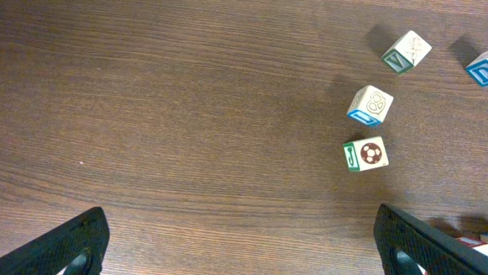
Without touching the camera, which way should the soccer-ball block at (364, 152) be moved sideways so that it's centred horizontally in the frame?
Left

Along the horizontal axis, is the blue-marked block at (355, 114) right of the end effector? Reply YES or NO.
YES

